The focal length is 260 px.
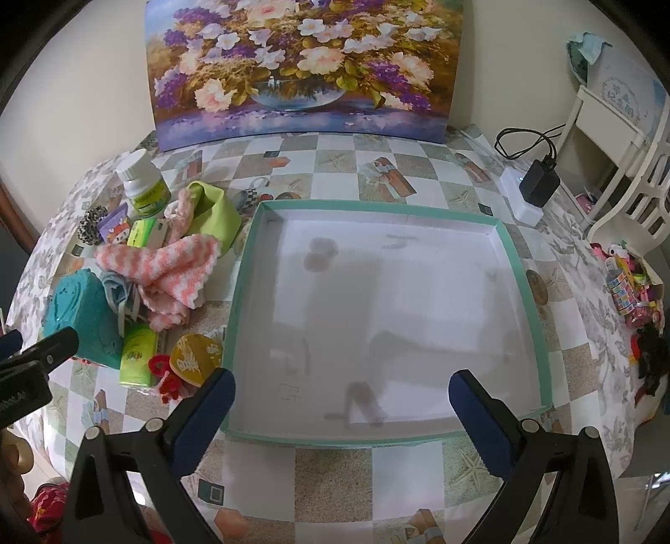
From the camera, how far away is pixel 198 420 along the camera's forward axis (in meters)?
0.073

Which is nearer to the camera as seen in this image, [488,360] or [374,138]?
[488,360]

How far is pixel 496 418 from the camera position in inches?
2.64

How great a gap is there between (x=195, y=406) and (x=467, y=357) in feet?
0.749

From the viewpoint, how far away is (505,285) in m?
0.261

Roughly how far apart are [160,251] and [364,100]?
0.410 m

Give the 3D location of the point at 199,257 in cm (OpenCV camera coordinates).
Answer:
(-14.6, -3.8, 23.8)

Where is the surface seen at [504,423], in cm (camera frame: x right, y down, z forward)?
(5.4, 4.2, 6.4)

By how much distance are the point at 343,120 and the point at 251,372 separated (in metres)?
0.439

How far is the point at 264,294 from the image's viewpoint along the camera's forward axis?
244mm

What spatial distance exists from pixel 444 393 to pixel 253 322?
18.8 centimetres

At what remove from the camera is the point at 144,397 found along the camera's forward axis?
18.8cm

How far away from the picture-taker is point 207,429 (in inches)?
3.02

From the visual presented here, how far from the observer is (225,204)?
0.878 ft

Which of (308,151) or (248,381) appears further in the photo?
(308,151)

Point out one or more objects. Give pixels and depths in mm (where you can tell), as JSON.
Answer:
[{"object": "lime-green cloth", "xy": [218, 214], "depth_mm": 266}, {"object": "pink-and-white fuzzy cloth", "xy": [168, 268], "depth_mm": 208}, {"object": "teal plastic case", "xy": [84, 318]}, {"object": "leopard scrunchie", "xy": [90, 226]}, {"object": "red clip", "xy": [166, 375], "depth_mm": 169}, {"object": "flower painting", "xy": [302, 67]}]

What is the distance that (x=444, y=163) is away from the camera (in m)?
0.375

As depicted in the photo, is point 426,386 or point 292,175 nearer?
point 426,386
